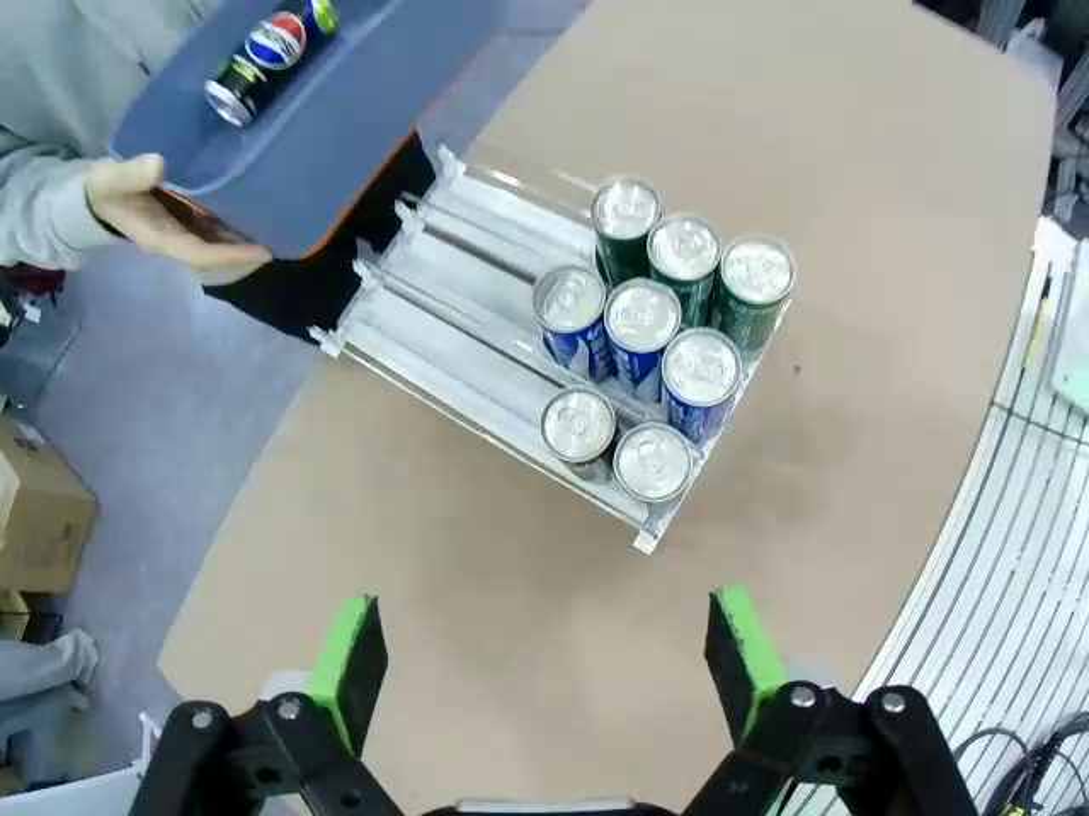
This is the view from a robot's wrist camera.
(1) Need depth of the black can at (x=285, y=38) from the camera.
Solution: 36.9 centimetres
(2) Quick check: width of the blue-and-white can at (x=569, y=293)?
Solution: 4.1 centimetres
